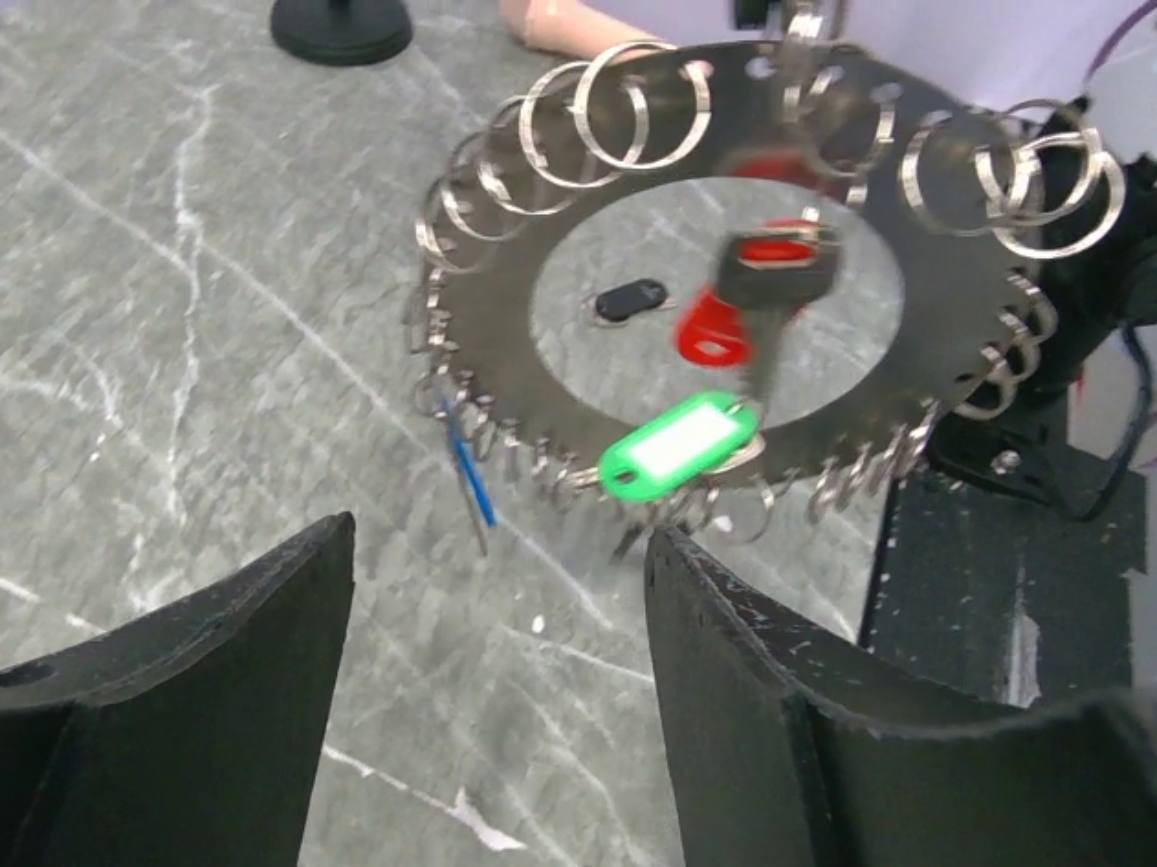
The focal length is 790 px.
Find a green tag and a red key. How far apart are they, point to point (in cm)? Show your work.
Green tag: at (681, 446), depth ~ 19.0 cm
Red key: at (710, 334), depth ~ 17.3 cm
Difference in the image plane ~ 2.5 cm
Depth difference = 19.0 - 17.3 = 1.7 cm
Total distance = sqrt(difference in the image plane**2 + depth difference**2) = sqrt(2.5**2 + 1.7**2) = 3.0 cm
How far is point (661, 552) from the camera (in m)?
0.134
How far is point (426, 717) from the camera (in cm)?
32.1
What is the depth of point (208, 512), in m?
0.366
